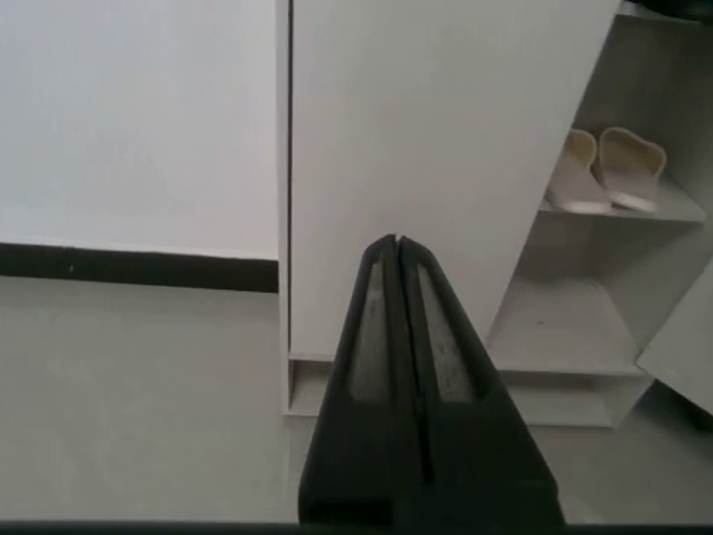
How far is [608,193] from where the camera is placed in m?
0.542

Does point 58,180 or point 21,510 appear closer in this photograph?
point 21,510

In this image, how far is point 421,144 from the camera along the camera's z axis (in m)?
0.408

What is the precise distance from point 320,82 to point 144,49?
1.189 feet

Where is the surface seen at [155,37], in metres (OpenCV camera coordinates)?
(-0.249, -0.283, 0.599)

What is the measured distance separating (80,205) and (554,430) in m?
0.793

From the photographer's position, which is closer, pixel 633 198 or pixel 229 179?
pixel 633 198

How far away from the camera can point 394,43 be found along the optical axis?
1.162 feet

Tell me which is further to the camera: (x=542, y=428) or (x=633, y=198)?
(x=542, y=428)

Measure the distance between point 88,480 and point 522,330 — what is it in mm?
595

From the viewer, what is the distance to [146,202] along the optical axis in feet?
2.426

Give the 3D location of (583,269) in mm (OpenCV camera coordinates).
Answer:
(364, 3, 779)

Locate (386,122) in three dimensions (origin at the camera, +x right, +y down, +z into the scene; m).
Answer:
(0.024, -0.117, 0.393)

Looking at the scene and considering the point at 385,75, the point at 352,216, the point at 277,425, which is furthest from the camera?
the point at 277,425

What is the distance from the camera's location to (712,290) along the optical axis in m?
0.529

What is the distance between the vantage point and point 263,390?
0.708 metres

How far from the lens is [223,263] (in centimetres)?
80.6

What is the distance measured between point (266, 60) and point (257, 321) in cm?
39.9

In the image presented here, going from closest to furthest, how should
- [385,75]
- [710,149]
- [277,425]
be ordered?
[385,75], [710,149], [277,425]

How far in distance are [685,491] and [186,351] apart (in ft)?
2.460

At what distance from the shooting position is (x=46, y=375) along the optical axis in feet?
2.287

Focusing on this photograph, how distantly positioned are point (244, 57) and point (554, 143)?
0.401 meters

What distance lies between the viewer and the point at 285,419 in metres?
0.678
